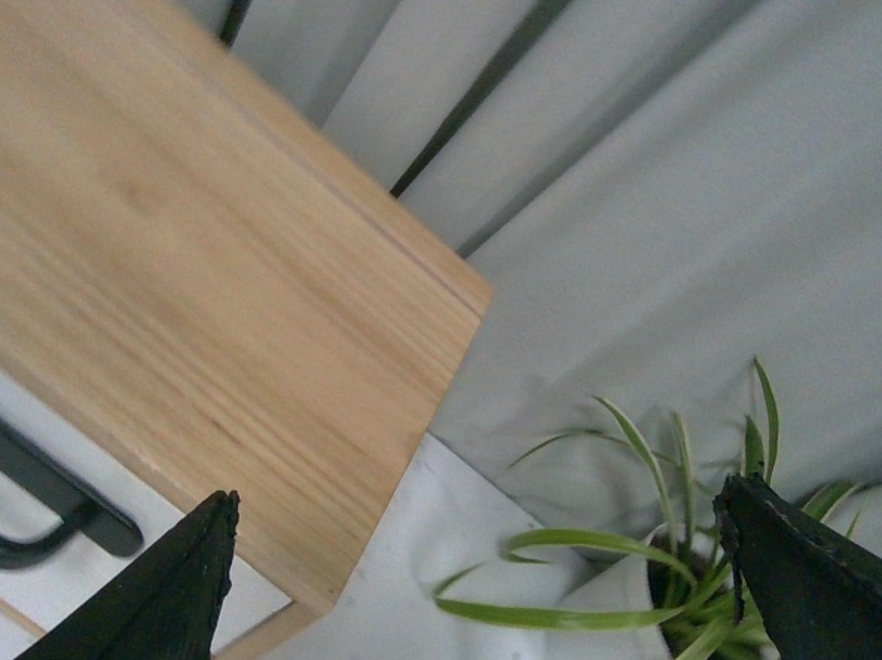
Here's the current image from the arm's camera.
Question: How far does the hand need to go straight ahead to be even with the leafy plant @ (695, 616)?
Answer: about 0.206 meters

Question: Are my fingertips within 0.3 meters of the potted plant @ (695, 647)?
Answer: no

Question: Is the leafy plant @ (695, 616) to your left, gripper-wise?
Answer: no

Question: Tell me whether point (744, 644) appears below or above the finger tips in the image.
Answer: below

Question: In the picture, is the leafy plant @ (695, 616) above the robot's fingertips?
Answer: no

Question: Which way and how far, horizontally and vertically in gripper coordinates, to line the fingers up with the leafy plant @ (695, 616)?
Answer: right by 0.204 meters, down by 0.308 meters

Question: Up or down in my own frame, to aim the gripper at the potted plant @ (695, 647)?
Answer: down

